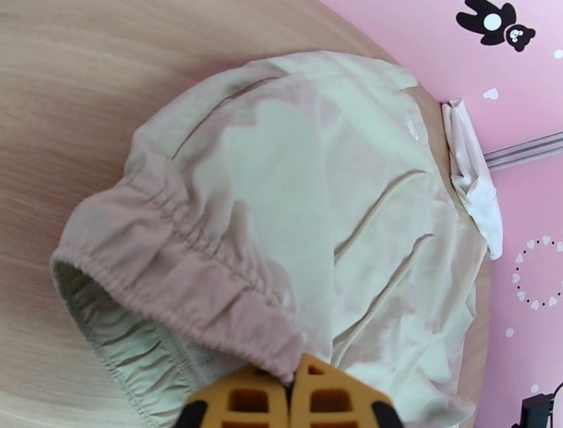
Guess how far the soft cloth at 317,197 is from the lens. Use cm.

The soft cloth at 317,197 sits about 18.0 cm away.

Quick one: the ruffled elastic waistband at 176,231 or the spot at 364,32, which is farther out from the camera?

The spot at 364,32.

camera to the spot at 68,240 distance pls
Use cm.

Approximately 7.0 cm.

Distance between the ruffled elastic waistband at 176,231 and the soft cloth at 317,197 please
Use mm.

Just about 103 mm.

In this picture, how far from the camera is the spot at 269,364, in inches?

That's 2.9 in.

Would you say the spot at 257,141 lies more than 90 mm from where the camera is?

yes

